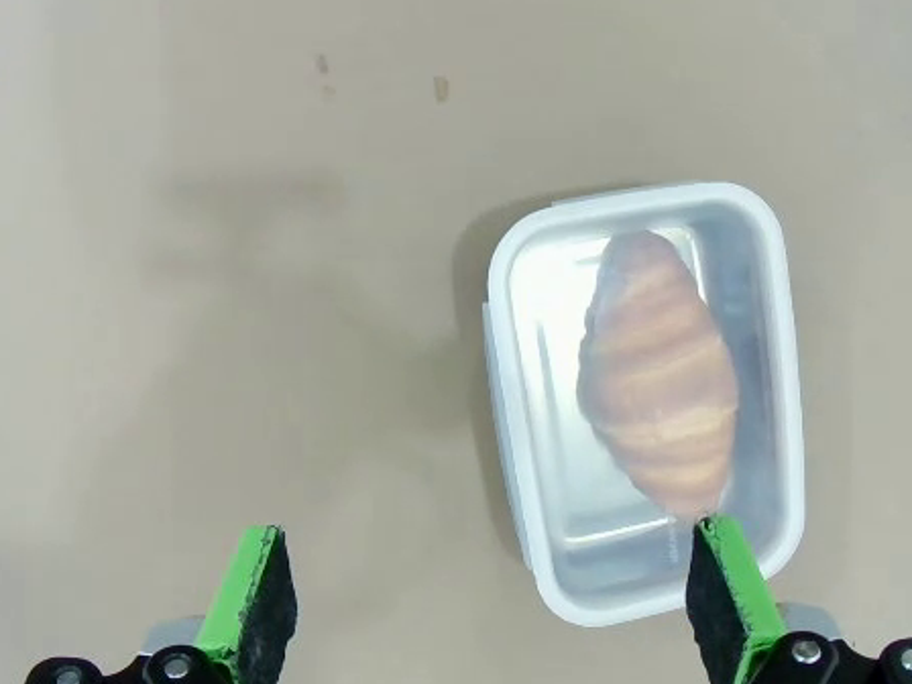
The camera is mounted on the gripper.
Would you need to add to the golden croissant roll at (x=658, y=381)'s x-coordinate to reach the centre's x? no
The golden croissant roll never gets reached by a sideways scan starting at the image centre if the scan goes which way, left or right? left
